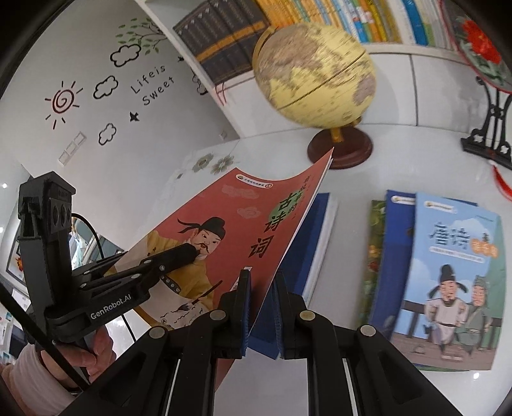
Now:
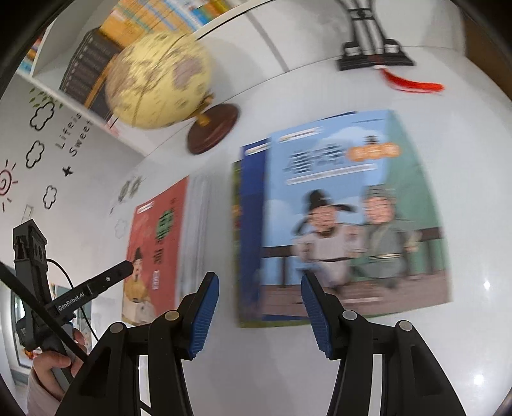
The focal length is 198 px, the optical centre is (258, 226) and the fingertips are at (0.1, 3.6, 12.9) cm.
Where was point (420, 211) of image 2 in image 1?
[497, 304]
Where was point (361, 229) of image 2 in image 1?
[467, 307]
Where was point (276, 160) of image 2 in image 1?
[421, 222]
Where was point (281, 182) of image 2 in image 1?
[425, 246]
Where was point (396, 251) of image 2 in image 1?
[479, 328]
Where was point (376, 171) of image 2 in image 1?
[483, 265]
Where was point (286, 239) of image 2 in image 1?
[423, 299]
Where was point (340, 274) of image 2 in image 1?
[448, 336]
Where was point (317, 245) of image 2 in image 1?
[440, 310]
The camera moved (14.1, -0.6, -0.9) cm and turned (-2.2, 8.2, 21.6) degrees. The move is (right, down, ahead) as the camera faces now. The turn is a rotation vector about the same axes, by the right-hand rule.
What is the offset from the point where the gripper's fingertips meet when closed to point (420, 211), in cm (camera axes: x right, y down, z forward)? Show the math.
Match in image 1: (497, 304)
Lens distortion: too large to triangulate
Estimated depth: about 12.7 cm
Right of the camera: about 13.9 cm
Down from the camera: about -1.4 cm
Offset = (right, down, depth) - fingertips = (13.9, -1.4, 12.7) - (0.1, 3.6, 12.9) = (13.8, -5.0, -0.2) cm
Would the fingertips close on that exact spot? no
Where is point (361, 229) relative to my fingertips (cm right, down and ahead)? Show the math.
Match in image 1: (467, 307)
Lens distortion: too large to triangulate
Estimated depth: about 15.0 cm
Right of the camera: about 8.7 cm
Down from the camera: about 0.2 cm
Offset = (right, down, depth) - fingertips = (8.7, 0.2, 15.0) - (0.1, 3.6, 12.9) = (8.6, -3.4, 2.1) cm
Would the fingertips close on that exact spot? no
